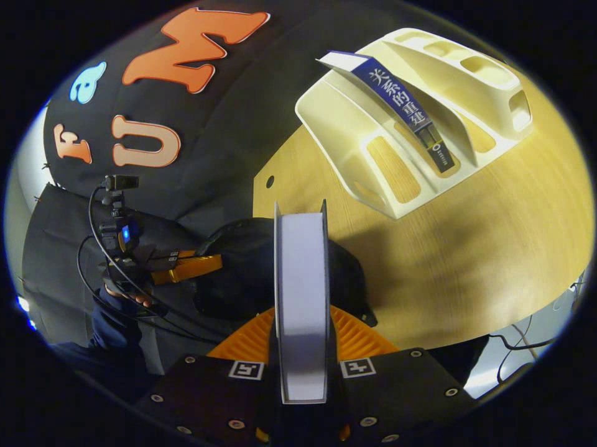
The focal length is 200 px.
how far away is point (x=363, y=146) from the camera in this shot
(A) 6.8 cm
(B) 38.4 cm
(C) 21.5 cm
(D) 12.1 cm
B
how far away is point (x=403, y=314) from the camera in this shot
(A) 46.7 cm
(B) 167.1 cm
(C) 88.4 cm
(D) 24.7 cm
D
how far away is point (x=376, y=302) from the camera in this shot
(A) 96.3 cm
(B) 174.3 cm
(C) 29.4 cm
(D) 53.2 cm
C
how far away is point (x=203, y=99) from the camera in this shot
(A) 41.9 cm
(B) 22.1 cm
A
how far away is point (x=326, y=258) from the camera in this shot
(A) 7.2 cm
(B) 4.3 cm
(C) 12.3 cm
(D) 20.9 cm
C
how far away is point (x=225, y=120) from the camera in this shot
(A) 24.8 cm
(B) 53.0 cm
B
